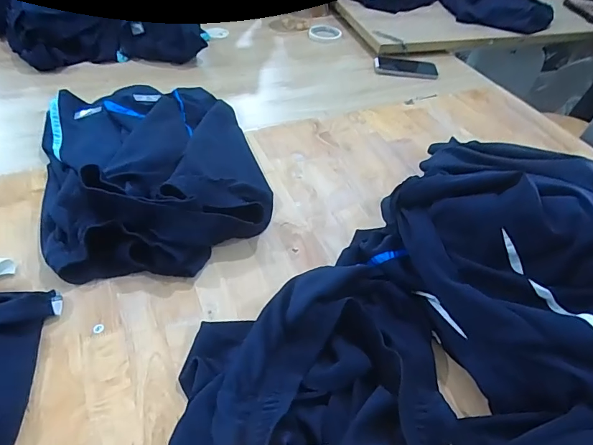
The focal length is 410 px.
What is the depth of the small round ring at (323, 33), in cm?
119.7
